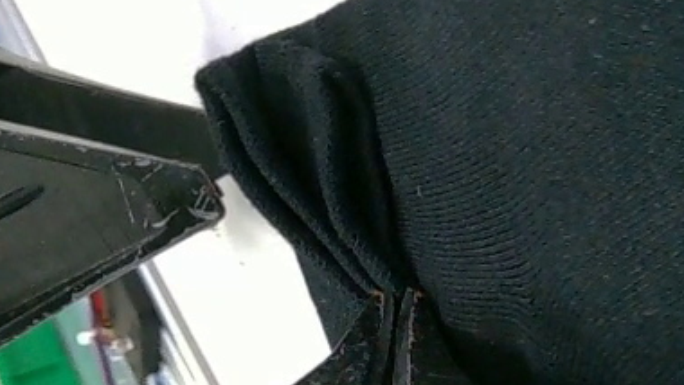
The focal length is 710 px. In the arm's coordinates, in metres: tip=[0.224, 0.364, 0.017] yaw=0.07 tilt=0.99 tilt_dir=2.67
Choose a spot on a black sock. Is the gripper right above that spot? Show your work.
Black sock: at (683, 101)
Going straight down, the gripper lands at: (401, 310)
Gap right in the picture ≈ 0.058 m
Gap up in the picture ≈ 0.057 m
Picture right, in the arm's axes = (cos(yaw), sin(yaw)) = (cos(0.07), sin(0.07)) = (0.998, 0.070)
Picture up, in the arm's axes = (-sin(yaw), cos(yaw)) = (-0.070, 0.998)
Move = gap right × picture right + gap up × picture up = 0.058 × (0.998, 0.070) + 0.057 × (-0.070, 0.998) = (0.054, 0.061) m
New position = tip + move = (0.224, 0.364) + (0.054, 0.061) = (0.278, 0.425) m
Distance to move = √(0.054² + 0.061²) = 0.081 m
Lined up (within 0.02 m)? 0.081 ≥ 0.02, so no
